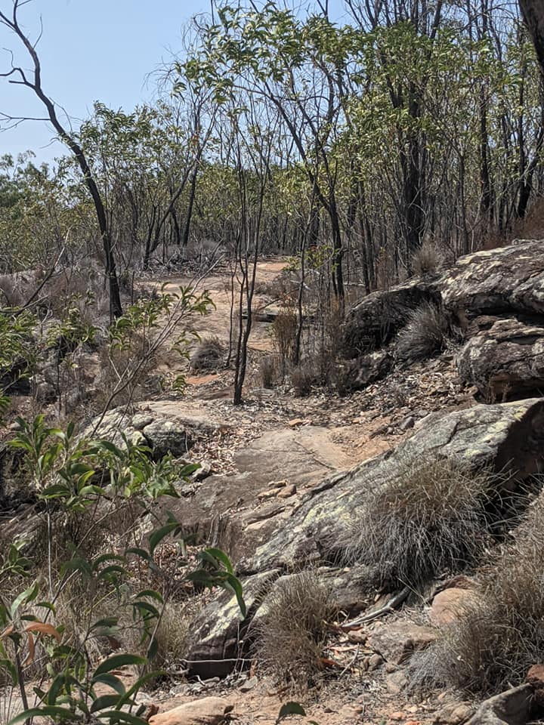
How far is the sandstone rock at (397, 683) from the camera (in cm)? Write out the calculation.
Opposite edges: (396, 670), (396, 694)
True size ≈ 10.4 cm
Apparent size = 694 − 670 = 24 px
Focal length ≈ 720 px
Depth = focal length × true size / apparent size = 720 × 10.4 / 24 = 312.0 cm
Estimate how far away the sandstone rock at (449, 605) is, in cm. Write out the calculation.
Opposite edges: (468, 588), (437, 627)
True size ≈ 23.0 cm
Apparent size = √((468 − 437)² + (627 − 588)²) = 50 px
Depth = focal length × true size / apparent size = 720 × 23.0 / 50 = 331.2 cm
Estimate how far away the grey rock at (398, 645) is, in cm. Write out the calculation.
Opposite edges: (383, 658), (431, 627)
True size ≈ 26.7 cm
Apparent size = √((431 − 383)² + (658 − 627)²) = 57 px
Depth = focal length × true size / apparent size = 720 × 26.7 / 57 = 337.3 cm
